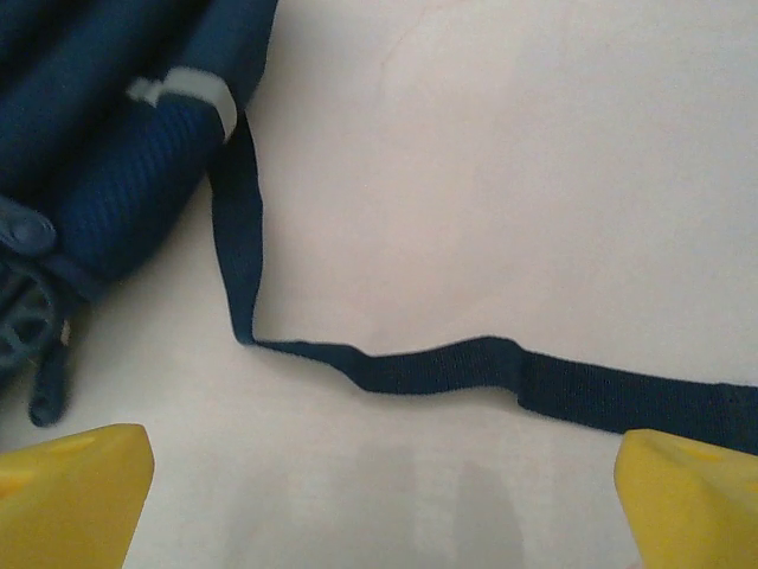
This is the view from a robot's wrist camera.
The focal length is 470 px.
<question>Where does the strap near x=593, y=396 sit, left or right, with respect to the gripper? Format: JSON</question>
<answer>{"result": "right"}</answer>
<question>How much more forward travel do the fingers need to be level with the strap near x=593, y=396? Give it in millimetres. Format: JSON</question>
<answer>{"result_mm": 69}</answer>
